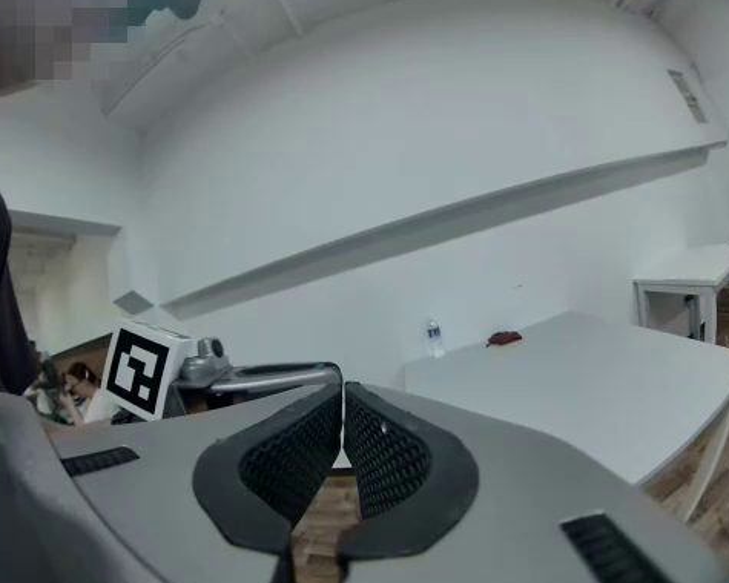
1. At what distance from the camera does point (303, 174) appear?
93.9 centimetres, roughly.
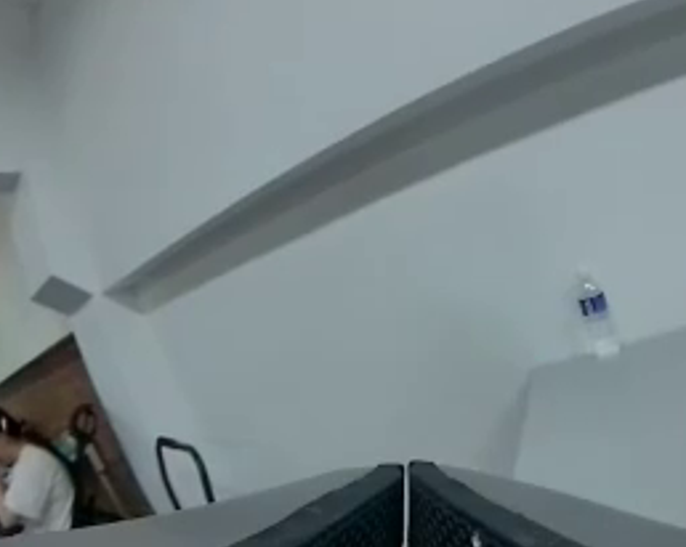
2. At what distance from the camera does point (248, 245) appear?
114.2 centimetres, roughly.
